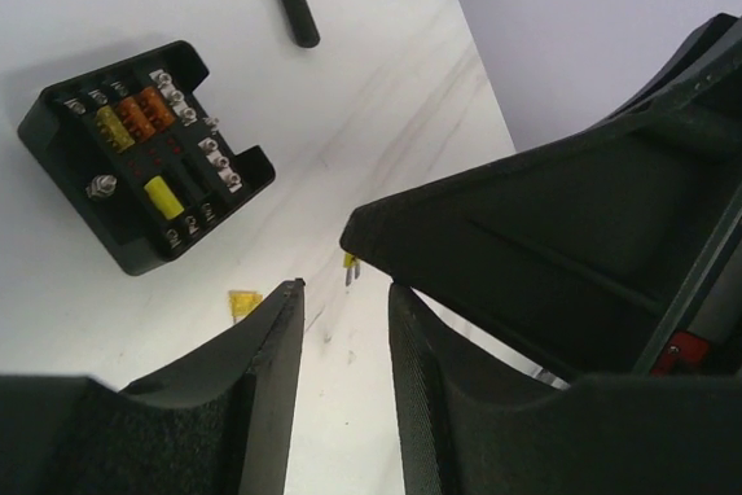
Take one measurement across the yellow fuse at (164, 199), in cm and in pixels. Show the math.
True size ≈ 1.9 cm
Opposite edges: (150, 180), (176, 215)
Size in pixels = √((176 − 150)² + (215 − 180)²) = 44 px
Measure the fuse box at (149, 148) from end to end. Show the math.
True size ≈ 8.4 cm
Opposite edges: (91, 73), (213, 229)
Size in pixels = √((213 − 91)² + (229 − 73)²) = 198 px
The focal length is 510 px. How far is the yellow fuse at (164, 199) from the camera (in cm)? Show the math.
Depth = focal length × true size / size in pixels = 510 × 1.9 / 44 = 22.0 cm
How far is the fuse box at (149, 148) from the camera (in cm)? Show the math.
Depth = focal length × true size / size in pixels = 510 × 8.4 / 198 = 21.6 cm
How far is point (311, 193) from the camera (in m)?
0.335
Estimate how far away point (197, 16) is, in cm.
30.5
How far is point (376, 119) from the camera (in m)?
0.412
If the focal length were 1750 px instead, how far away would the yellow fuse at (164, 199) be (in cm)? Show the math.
Depth = focal length × true size / size in pixels = 1750 × 1.9 / 44 = 75.6 cm
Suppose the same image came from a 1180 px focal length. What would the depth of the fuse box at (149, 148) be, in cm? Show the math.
Depth = focal length × true size / size in pixels = 1180 × 8.4 / 198 = 50.1 cm
